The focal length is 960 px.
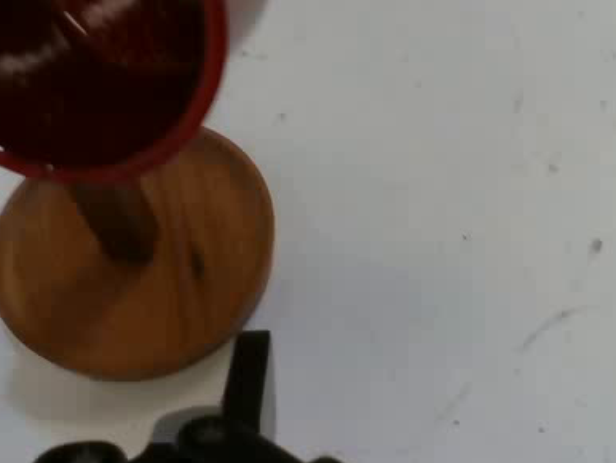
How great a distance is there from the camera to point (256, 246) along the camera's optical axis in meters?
0.48

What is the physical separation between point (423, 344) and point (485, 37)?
0.647 ft

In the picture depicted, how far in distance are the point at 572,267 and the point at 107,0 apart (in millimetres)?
257

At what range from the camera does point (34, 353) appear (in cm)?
48.4

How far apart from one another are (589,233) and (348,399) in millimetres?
145

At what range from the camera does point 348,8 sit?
58.1 cm

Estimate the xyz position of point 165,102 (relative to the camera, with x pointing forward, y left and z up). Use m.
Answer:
(0.319, 0.047, 0.043)

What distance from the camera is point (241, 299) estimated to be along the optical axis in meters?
0.47

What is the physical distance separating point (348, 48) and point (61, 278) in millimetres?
213

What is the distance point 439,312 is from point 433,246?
3.7 cm

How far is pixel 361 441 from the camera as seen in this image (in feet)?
1.43

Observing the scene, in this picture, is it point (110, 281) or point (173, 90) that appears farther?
point (110, 281)

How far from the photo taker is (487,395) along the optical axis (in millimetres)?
439

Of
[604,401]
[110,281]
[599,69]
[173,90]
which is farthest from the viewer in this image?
[599,69]

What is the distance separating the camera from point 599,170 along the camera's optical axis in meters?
0.49

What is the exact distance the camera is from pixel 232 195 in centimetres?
49.6

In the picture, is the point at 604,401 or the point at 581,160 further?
the point at 581,160

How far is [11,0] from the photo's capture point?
31.6 cm

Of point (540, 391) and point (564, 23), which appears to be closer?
point (540, 391)

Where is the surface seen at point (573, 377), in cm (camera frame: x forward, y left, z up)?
(43.8, -11.9, -6.5)

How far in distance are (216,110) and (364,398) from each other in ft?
0.65

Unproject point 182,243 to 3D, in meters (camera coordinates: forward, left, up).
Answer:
(0.485, 0.063, -0.006)

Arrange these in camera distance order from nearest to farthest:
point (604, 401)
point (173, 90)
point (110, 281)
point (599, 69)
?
1. point (173, 90)
2. point (604, 401)
3. point (110, 281)
4. point (599, 69)
